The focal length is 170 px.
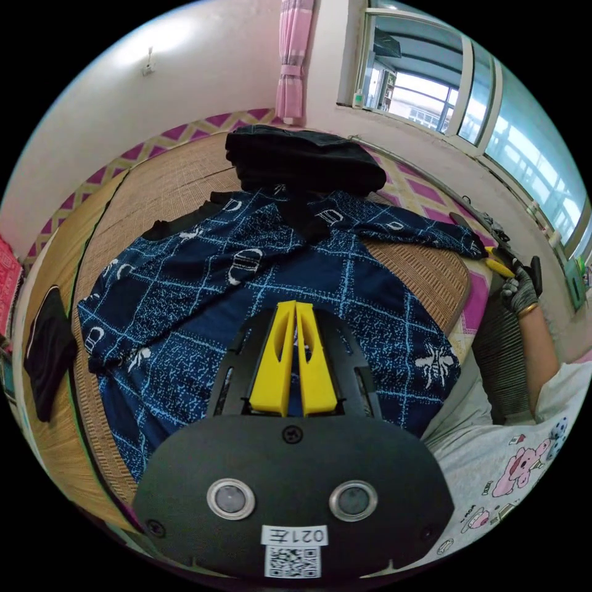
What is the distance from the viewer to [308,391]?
0.066 metres

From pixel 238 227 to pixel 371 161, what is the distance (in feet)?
1.065

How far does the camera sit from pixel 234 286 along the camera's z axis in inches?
8.33

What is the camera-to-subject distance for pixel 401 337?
0.191m

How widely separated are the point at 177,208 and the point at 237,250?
10.33 inches

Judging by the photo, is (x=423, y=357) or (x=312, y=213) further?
(x=312, y=213)

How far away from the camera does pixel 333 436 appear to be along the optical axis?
4.5 centimetres

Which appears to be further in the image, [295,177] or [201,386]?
[295,177]

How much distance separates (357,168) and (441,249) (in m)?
0.250

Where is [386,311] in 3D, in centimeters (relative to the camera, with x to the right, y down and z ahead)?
(11.1, 1.3, 20.3)

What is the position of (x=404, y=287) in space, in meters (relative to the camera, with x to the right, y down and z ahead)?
(0.150, -0.021, 0.221)

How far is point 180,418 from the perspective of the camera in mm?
131

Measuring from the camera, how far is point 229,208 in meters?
0.290

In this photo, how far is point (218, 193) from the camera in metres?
0.309

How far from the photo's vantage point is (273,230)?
0.263m

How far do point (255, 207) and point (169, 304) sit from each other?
0.745 ft

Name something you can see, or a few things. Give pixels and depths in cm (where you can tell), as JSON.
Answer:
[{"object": "woven mat", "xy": [166, 191], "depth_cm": 37.9}, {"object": "black garment", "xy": [47, 352]}, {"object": "blue patterned long sleeve", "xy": [259, 289], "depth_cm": 21.1}]

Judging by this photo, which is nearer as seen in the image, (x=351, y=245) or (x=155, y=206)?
(x=351, y=245)
